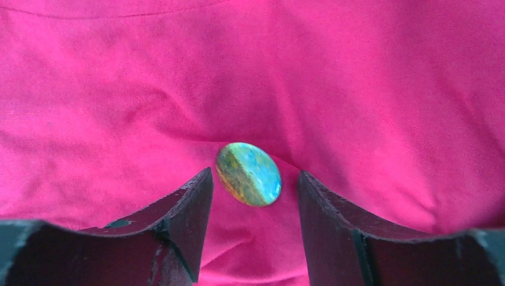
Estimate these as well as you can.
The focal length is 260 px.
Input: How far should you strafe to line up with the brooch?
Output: My estimate is 0.4 cm left.
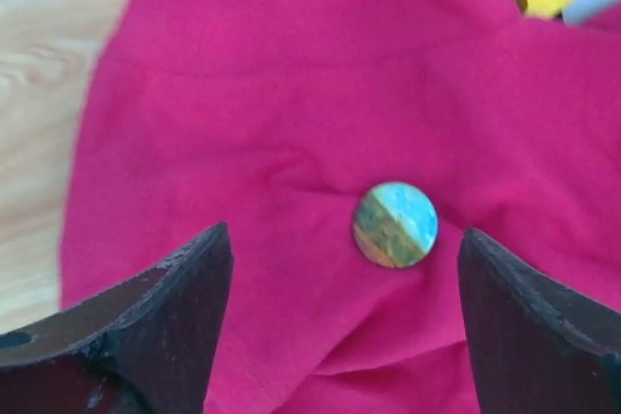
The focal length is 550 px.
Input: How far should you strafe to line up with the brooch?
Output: My estimate is 2.5 cm right.
